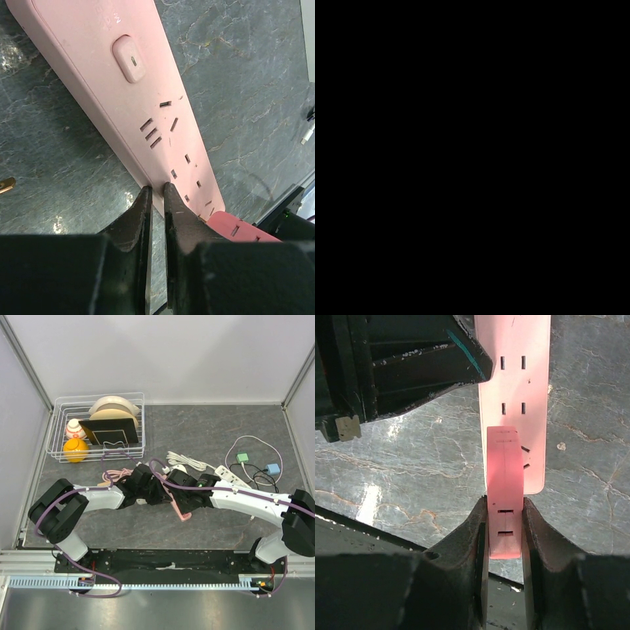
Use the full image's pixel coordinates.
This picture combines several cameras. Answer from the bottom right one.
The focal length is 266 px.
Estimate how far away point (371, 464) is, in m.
0.219
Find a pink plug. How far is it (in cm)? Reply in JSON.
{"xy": [504, 474], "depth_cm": 11.8}
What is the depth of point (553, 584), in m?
0.047
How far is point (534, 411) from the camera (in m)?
0.172
